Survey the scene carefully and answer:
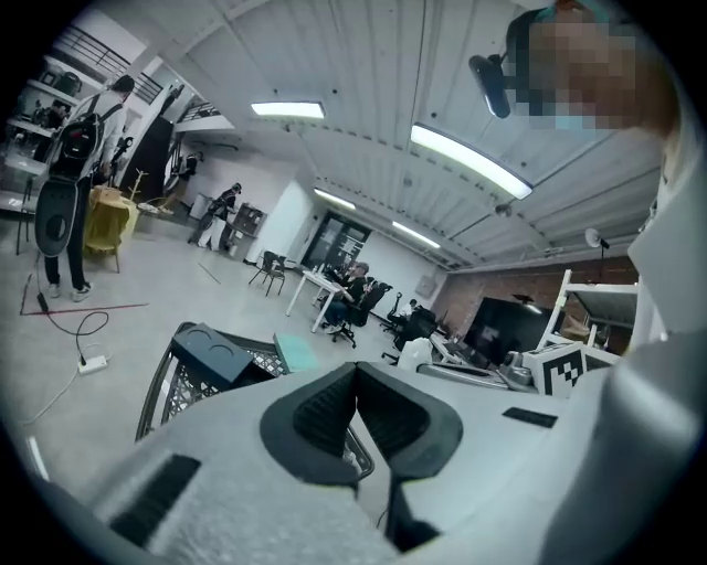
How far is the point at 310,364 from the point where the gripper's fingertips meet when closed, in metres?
0.69

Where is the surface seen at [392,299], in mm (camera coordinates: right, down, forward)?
(1121, 551, 4643)

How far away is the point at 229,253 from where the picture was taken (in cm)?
342.7

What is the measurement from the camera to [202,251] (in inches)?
110.26

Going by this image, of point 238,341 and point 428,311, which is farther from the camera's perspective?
point 428,311

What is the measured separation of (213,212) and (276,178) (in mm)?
1740

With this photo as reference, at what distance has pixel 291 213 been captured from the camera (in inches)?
167.59

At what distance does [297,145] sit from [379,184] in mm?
1948

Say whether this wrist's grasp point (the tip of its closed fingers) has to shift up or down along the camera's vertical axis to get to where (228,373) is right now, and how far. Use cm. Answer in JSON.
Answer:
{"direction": "down", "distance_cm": 22.0}

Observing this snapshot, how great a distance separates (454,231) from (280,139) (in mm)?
4351

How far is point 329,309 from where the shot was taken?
255.1 cm

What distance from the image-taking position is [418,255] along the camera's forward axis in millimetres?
4629

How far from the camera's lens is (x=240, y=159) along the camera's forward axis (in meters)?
3.64

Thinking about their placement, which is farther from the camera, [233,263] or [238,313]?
[233,263]

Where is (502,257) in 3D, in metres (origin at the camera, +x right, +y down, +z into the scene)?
(3.226, -0.492, 2.893)

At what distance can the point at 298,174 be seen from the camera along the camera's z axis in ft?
12.26

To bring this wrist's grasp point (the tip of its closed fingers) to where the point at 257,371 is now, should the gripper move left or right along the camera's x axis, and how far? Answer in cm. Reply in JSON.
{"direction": "left", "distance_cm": 34.5}

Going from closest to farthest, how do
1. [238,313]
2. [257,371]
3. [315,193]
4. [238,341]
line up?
[257,371] → [238,341] → [238,313] → [315,193]

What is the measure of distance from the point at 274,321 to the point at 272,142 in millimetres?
3971

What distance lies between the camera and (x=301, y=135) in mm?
2213

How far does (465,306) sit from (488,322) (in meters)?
1.65

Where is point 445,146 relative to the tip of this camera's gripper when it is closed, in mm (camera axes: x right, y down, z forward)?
(831, -1274, 1043)

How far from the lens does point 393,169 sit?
2.47m

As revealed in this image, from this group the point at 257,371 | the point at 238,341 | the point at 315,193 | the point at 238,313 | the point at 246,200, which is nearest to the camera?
the point at 257,371

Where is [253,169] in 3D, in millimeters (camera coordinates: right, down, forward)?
(-2724, -3042, 3657)

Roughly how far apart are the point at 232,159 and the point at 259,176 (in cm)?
136.7

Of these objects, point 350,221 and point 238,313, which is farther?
point 350,221
